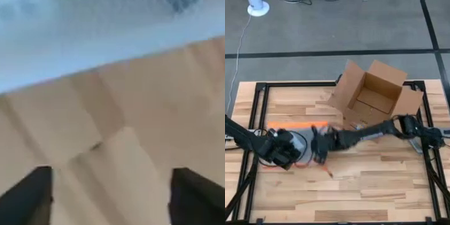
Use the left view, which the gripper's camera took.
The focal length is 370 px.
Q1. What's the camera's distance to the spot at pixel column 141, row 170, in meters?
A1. 0.198 meters or so.

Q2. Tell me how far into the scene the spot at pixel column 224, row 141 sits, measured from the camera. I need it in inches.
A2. It's roughly 7.9 inches from the lens.

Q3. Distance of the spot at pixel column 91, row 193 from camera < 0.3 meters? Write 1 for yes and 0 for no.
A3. 1

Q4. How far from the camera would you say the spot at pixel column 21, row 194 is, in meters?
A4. Somewhere near 0.083 meters.

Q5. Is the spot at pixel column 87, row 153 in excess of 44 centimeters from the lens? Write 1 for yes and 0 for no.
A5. 0

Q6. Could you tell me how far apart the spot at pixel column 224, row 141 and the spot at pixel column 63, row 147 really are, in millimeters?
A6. I'd say 84 millimeters.

